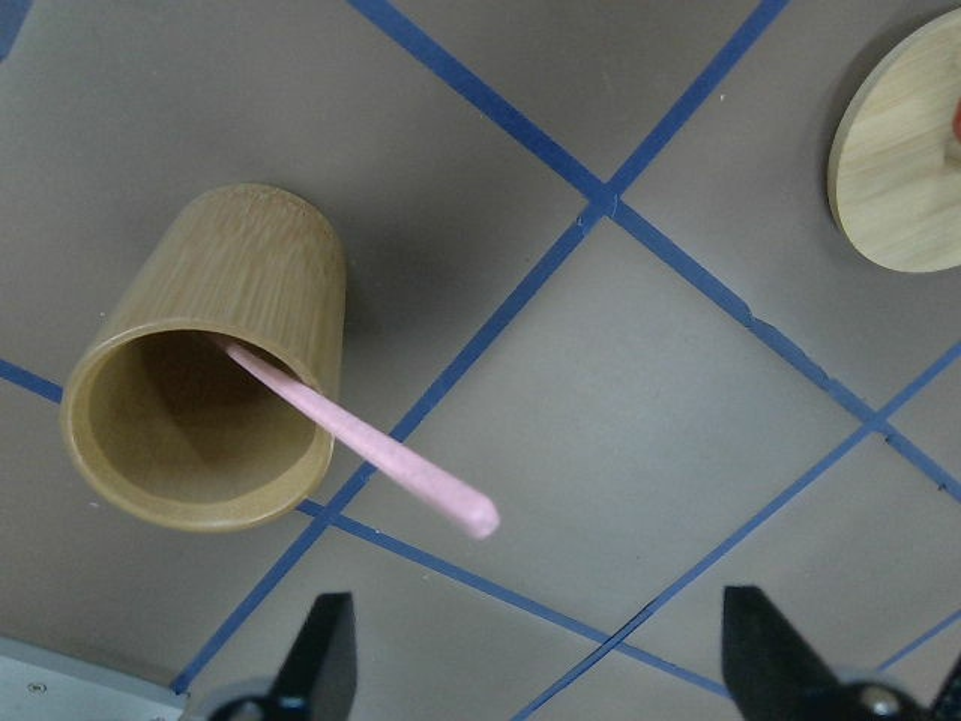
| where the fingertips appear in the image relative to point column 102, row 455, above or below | below |
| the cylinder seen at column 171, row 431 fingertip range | 17 cm |
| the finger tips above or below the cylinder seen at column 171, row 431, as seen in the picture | below |
